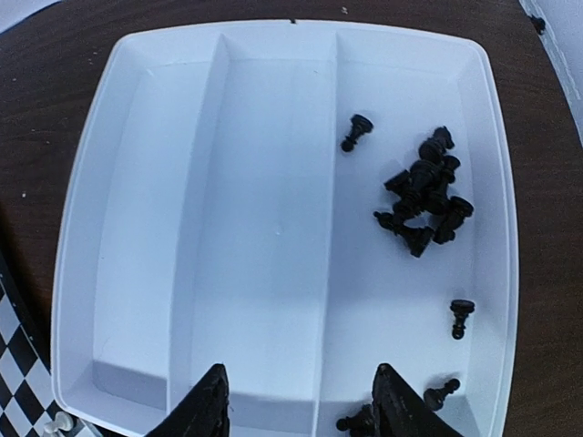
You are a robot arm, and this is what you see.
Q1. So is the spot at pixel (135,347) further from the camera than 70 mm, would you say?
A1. yes

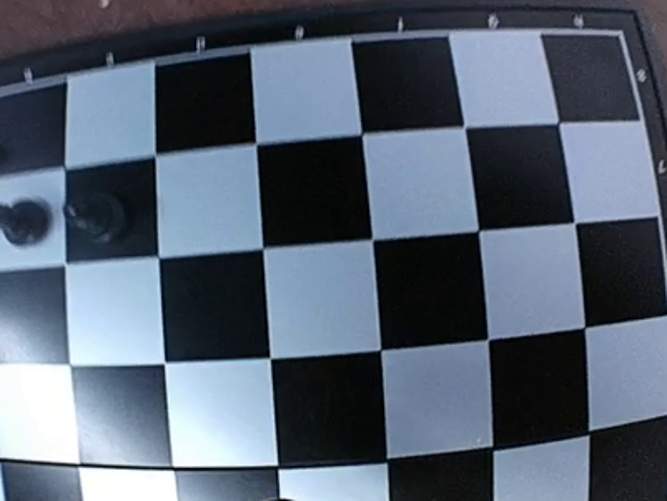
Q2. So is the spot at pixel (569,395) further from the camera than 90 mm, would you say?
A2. yes

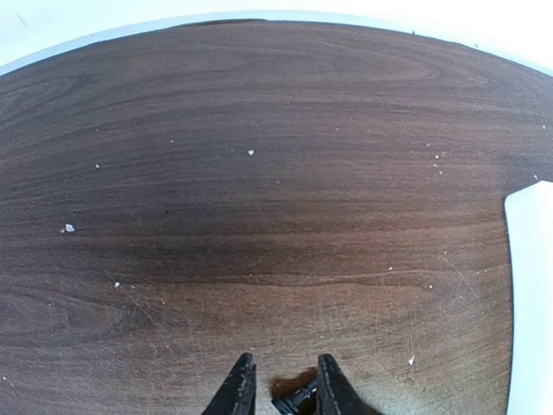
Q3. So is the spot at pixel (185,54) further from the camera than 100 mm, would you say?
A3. yes

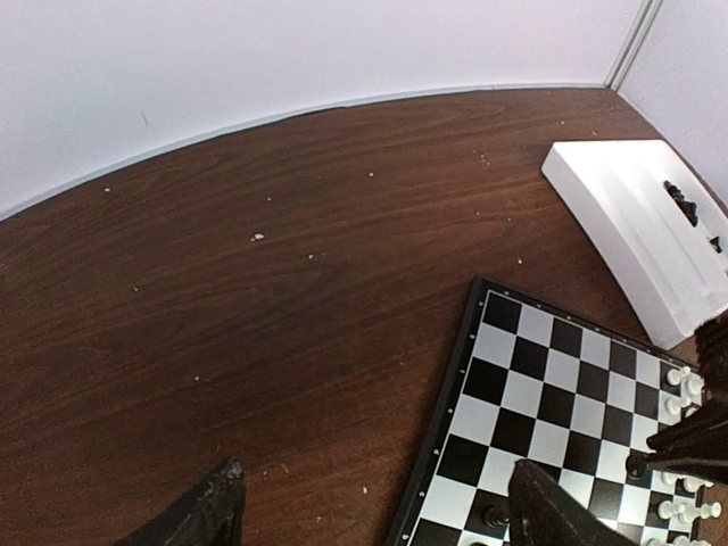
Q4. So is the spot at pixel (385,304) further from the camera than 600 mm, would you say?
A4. no

